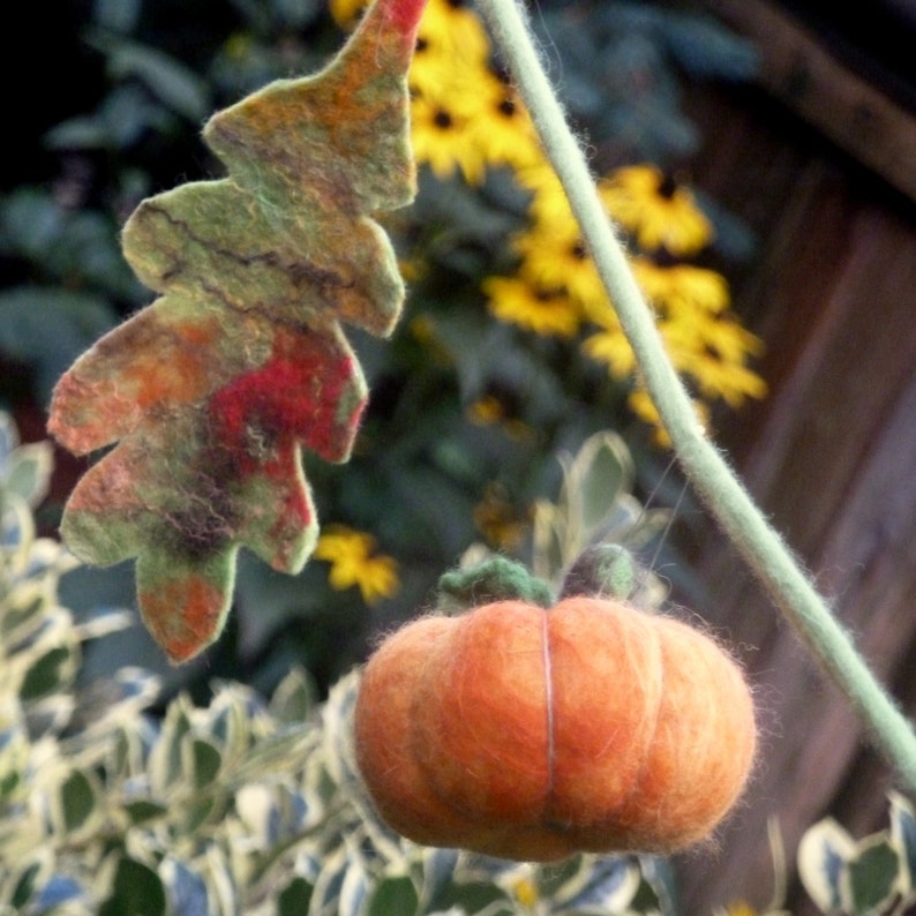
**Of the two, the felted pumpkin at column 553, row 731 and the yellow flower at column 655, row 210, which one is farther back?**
Farther: the yellow flower

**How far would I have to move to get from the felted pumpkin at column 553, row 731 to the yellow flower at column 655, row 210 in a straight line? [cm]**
70.7 cm

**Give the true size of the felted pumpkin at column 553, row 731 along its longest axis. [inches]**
Looks like 2.7 in.

